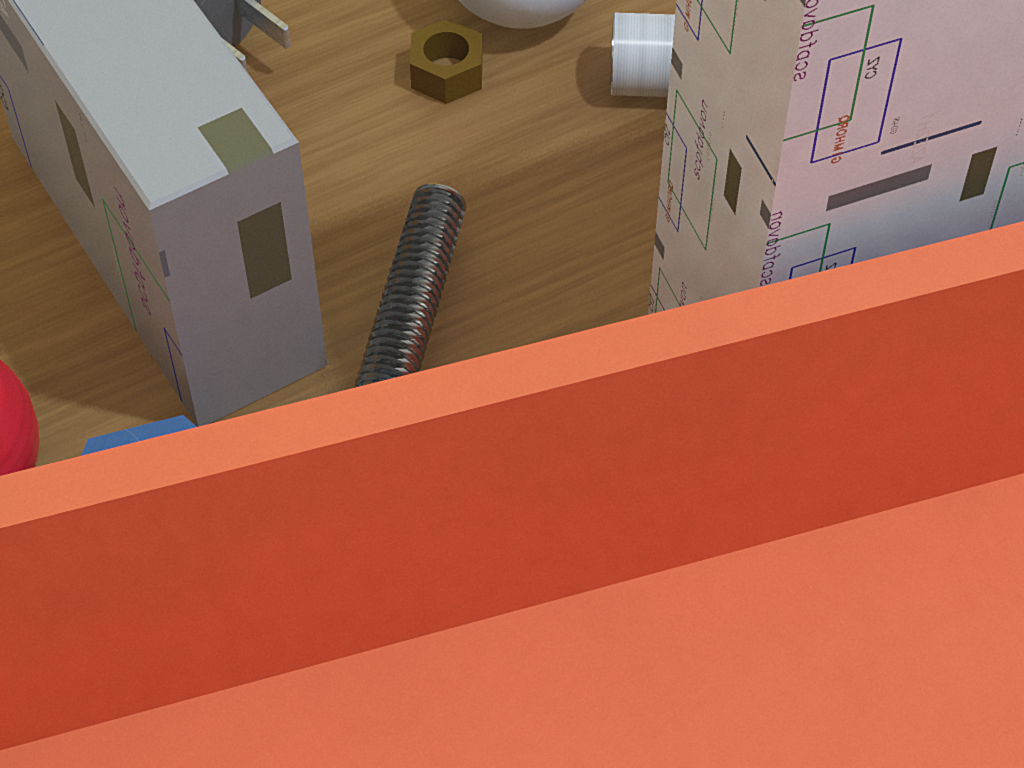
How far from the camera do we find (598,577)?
15.43 inches

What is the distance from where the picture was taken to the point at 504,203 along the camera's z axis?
1.485ft

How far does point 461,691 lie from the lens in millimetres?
383

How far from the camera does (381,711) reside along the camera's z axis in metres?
0.38

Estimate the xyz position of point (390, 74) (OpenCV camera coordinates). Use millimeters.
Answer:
(-28, -71, 474)

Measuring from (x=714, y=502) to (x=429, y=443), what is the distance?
0.07 metres

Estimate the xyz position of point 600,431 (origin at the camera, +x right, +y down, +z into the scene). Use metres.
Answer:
(0.015, 0.008, 0.349)

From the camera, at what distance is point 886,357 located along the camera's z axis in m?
0.36

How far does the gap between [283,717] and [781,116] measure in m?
0.14

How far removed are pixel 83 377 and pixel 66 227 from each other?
0.132 ft

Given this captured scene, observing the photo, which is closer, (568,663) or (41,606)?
(41,606)

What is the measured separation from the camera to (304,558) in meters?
0.35

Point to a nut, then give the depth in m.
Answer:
[446, 46], 0.474 m

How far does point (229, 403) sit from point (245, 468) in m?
0.09

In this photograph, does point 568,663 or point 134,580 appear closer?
point 134,580

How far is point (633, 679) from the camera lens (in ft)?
1.26

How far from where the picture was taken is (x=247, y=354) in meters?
0.41

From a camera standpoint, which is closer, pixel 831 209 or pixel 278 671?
pixel 831 209
